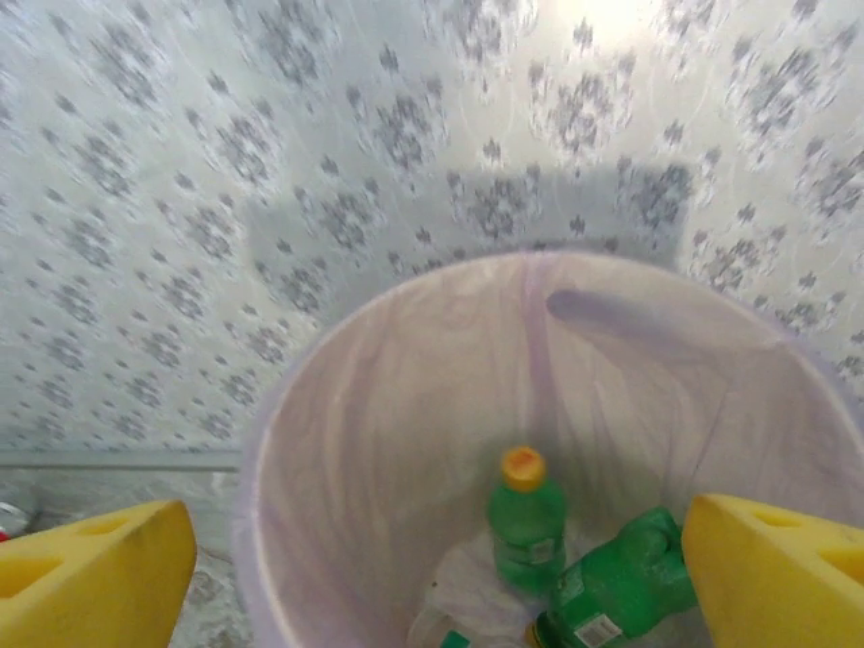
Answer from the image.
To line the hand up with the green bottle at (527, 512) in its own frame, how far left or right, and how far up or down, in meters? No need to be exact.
The alignment correction needed for the green bottle at (527, 512) in the end effector's frame is 0.07 m to the right and 0.22 m down.
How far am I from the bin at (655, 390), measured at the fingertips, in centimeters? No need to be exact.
The bin at (655, 390) sits 29 cm from the gripper's fingertips.
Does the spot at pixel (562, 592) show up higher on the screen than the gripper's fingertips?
No.
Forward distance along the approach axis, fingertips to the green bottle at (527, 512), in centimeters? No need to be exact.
Only counting the approach direction, the green bottle at (527, 512) is forward of the fingertip plane by 22 cm.
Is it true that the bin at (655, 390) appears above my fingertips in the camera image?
Yes.
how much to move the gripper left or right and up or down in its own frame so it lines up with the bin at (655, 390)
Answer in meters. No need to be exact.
The alignment correction needed for the bin at (655, 390) in the tool frame is 0.14 m to the right and 0.11 m down.
